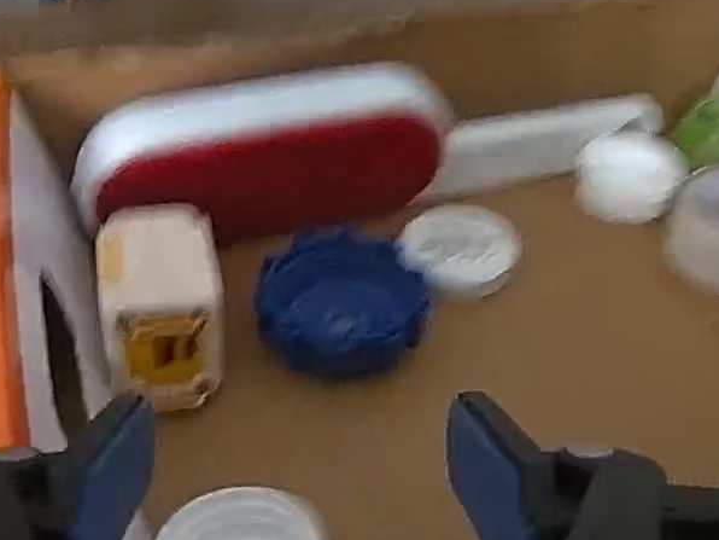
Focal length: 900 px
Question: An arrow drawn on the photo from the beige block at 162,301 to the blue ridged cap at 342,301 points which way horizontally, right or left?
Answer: Right

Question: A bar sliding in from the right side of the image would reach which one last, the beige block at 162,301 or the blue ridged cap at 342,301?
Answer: The beige block

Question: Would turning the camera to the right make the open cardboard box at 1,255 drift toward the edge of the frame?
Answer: Yes

